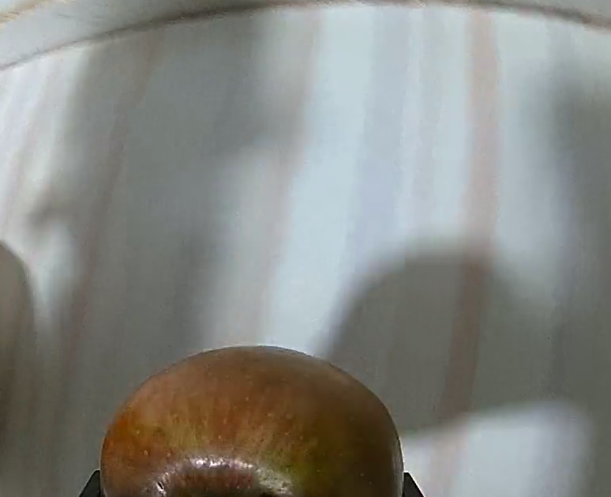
* **depth to the red apple at x=250, y=494:** 7.5 cm
* **distance camera to the counter at x=530, y=292:** 17.6 cm
* **the spot at pixel x=270, y=69/the spot at pixel x=309, y=329 farther from lens:** The spot at pixel x=270, y=69
* **nearer item, the spot at pixel x=295, y=461 vs the spot at pixel x=157, y=354:** The spot at pixel x=295, y=461
* **depth at the spot at pixel x=184, y=464:** 7.7 cm
* **the spot at pixel x=425, y=458 range from camera:** 16.7 cm
